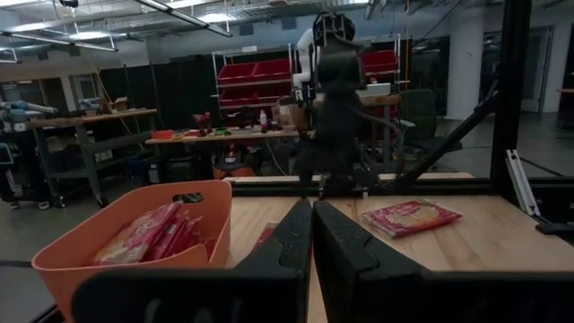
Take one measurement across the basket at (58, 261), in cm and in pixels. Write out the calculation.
Actual size ~ 28.9 cm
Edges: (42, 278), (230, 209)
Size in the image = sqrt((230 - 42)**2 + (278 - 209)**2) = 200 px
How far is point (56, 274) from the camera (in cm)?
30.2
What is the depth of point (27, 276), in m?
1.92
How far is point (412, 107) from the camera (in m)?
3.29
